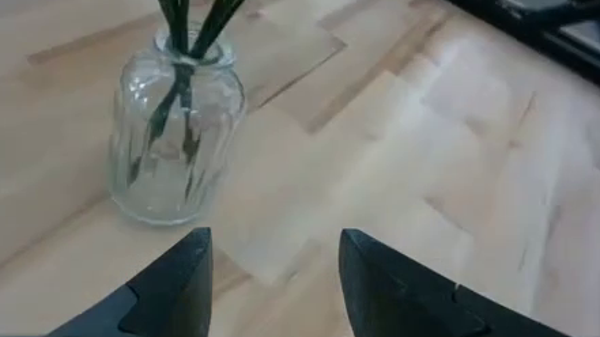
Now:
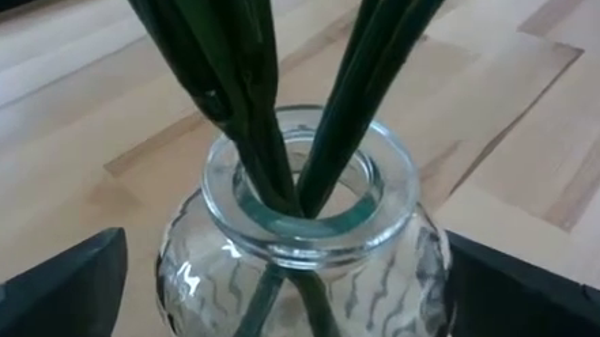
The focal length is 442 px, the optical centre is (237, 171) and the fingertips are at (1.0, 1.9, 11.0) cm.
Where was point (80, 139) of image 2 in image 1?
[1, 34]
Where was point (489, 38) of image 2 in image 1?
[298, 25]
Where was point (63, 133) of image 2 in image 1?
out of view
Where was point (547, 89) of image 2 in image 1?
[322, 62]
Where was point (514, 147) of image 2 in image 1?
[297, 91]
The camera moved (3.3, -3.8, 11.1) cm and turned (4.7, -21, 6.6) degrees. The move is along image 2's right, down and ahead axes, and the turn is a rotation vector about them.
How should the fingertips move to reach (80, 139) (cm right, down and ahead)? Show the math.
Match in image 1: (1, 34)
Lens distortion: small
With the camera's turn undone = (1, 34) rotated by (-4.7, 21, -6.6) degrees = (174, 102)
Disparity in x = 174 - 80 = 94 px
Pixels from centre = 174 - 237 = -63 px
Depth = (focal length × move right - pixels from centre × move ahead) / disparity = (442 × 3.3 - (-63) × 11.1) / 94 = (1458.6 - (-699.3)) / 94 = 2157.9 / 94 = 23.0 cm
Right of the camera = (x - centre x) × depth / focal length = (80 - 237) × 23.0 / 442 = -8.2 cm
Down from the camera = (y - centre y) × depth / focal length = (139 - 171) × 23.0 / 442 = -1.7 cm
Offset = (right, down, depth) - fingertips = (-8.2, -1.7, 23.0) - (1.0, 1.9, 11.0) = (-9.2, -3.6, 12.0) cm
Would closing now pinch that exact spot? no
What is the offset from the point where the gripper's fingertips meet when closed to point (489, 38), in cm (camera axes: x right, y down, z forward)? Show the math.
Match in image 1: (298, 25)
Lens distortion: small, but the shift is too small to rely on once the turn is undone
Depth ≈ 28.7 cm
Right of the camera ≈ 16.5 cm
Down from the camera ≈ -8.7 cm
Offset = (right, down, depth) - fingertips = (16.5, -8.7, 28.7) - (1.0, 1.9, 11.0) = (15.5, -10.6, 17.7) cm
Would closing now pinch that exact spot? no
